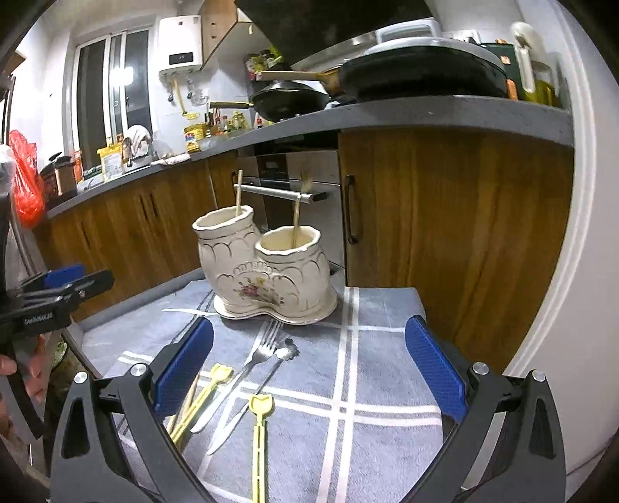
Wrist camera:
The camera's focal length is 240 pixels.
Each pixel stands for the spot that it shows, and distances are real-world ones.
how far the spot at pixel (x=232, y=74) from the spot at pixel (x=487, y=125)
1.83 metres.
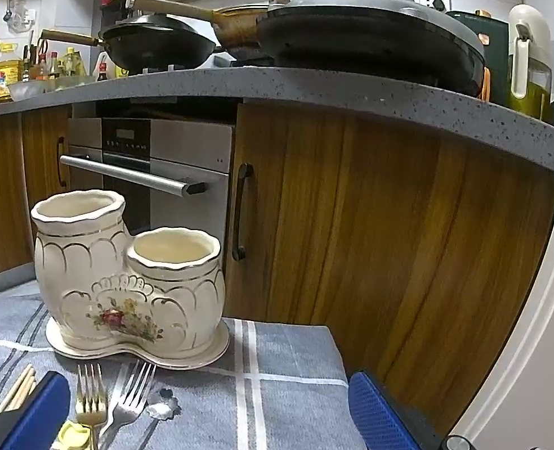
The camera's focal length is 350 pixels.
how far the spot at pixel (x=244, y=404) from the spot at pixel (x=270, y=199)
0.29 metres.
